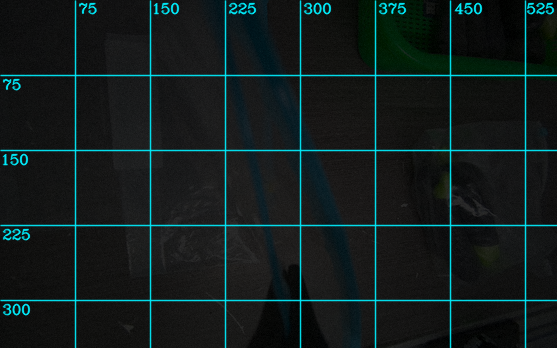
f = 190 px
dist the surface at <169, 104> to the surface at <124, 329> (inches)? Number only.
10.2
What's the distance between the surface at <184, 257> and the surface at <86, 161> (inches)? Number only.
5.9
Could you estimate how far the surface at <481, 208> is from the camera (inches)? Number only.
9.8
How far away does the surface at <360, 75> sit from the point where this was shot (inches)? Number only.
11.2
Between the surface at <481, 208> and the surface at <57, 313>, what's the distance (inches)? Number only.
20.5
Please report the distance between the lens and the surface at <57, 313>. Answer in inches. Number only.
8.6
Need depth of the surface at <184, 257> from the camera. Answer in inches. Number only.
9.7
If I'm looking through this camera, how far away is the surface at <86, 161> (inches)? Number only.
8.6
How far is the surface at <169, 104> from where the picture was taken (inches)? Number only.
9.1
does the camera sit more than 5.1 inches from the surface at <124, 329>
yes
